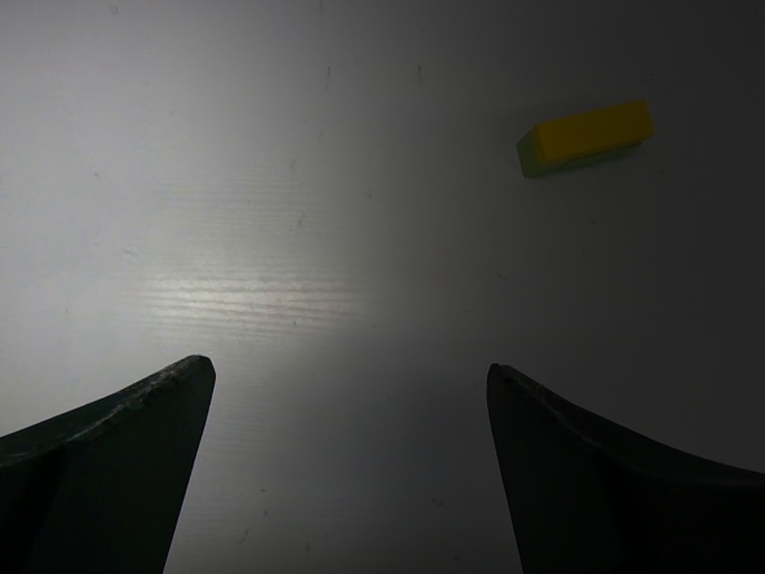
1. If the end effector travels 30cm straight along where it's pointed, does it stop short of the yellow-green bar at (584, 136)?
No.
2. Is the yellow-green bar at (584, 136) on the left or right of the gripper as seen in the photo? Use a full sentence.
Horizontally, the yellow-green bar at (584, 136) is offset from the gripper to the right.
